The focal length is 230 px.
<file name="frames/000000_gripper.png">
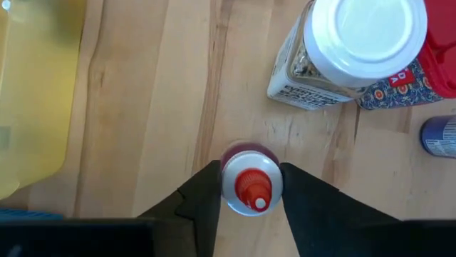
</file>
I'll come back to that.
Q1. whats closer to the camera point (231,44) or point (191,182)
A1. point (191,182)

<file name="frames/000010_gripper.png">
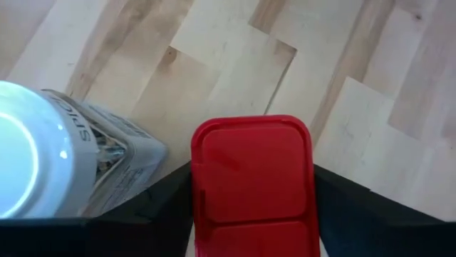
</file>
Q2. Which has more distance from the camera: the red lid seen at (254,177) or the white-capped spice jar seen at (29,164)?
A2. red lid

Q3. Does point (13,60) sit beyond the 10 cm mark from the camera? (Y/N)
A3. Y

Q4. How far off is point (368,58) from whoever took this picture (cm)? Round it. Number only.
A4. 18

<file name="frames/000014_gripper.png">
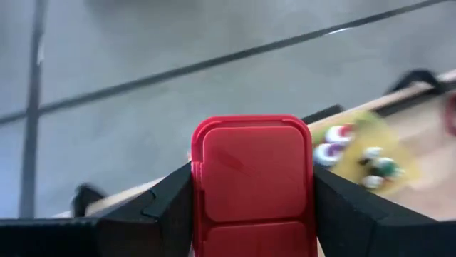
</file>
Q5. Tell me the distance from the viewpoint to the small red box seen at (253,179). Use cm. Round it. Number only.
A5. 9

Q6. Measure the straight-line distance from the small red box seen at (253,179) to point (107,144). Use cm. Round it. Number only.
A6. 146

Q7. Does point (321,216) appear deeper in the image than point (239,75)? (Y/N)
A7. N

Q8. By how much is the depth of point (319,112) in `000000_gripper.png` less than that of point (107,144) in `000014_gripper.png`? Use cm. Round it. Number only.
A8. 116

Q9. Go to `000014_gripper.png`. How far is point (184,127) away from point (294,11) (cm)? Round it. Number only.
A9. 153

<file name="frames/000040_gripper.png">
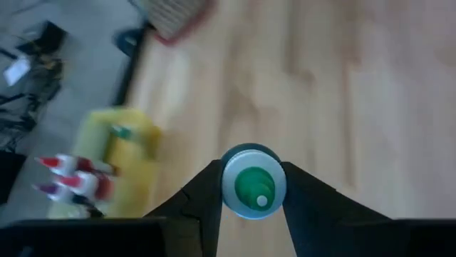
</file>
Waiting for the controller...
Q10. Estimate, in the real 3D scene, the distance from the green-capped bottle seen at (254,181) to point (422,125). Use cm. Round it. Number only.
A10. 25

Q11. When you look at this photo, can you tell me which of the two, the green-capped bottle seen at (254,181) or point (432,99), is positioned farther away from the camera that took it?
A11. point (432,99)

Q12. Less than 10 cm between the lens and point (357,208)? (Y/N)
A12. Y

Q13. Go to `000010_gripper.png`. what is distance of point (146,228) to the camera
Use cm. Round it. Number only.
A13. 6

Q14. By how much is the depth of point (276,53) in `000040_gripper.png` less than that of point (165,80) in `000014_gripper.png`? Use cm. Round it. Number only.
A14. 128

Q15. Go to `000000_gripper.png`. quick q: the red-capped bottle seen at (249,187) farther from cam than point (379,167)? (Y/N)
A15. N

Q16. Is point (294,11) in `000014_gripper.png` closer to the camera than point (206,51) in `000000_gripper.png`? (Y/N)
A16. N

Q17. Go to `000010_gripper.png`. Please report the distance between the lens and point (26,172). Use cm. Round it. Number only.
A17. 6

